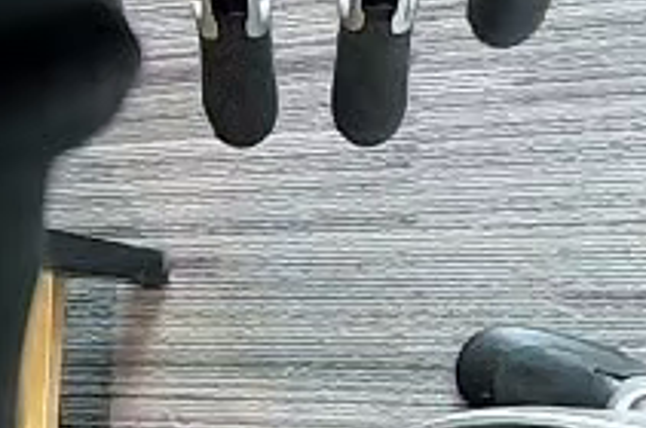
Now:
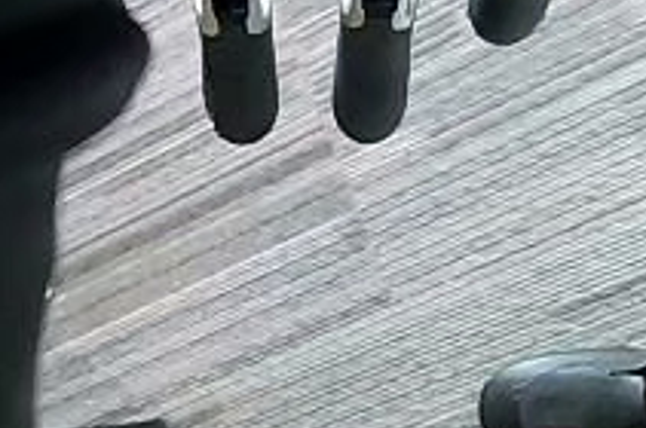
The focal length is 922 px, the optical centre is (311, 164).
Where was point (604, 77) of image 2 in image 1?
out of view
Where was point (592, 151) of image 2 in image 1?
out of view
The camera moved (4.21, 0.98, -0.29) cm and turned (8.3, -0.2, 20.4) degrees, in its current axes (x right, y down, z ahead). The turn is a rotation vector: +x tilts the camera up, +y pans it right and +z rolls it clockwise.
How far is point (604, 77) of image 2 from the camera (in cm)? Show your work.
Match in image 1: out of view, so can't triangulate
Depth by eye ~ 55.4 cm
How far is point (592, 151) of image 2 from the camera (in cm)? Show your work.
Match in image 1: out of view, so can't triangulate
Depth by eye ~ 55.1 cm
